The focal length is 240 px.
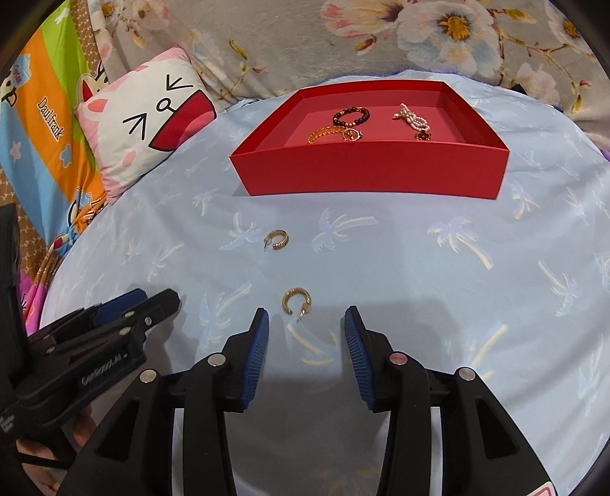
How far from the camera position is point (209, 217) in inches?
9.02

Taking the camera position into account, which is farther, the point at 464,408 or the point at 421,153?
the point at 421,153

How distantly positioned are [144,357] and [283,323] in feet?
0.271

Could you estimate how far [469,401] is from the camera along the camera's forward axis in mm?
51

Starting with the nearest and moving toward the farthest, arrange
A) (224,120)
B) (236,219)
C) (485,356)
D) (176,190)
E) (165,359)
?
1. (485,356)
2. (165,359)
3. (236,219)
4. (176,190)
5. (224,120)

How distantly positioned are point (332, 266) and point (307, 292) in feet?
0.080

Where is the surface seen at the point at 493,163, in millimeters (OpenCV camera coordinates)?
(142, -71, 127)

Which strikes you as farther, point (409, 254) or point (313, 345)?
point (409, 254)

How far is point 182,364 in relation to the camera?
0.131 metres

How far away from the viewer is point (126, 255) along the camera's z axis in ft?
0.777

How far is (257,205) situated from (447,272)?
0.173 m

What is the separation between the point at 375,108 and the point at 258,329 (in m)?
0.367

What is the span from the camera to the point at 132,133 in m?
0.368

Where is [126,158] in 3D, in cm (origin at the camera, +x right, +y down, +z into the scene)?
(-40.9, -22.3, 38.3)

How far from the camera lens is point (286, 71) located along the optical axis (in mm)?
428

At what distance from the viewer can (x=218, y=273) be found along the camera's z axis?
6.90 inches

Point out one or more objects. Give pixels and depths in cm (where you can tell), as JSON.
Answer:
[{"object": "gold bracelet", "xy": [331, 133]}, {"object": "cat-face pillow", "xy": [149, 126], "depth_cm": 38.3}, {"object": "small dark clover charm", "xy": [422, 134], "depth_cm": 21.9}, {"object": "dark bead bracelet", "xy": [351, 116]}, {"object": "red tray", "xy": [370, 171], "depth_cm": 17.5}, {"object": "blue palm-print sheet", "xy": [419, 267], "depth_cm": 13.6}]

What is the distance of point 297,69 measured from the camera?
0.419m
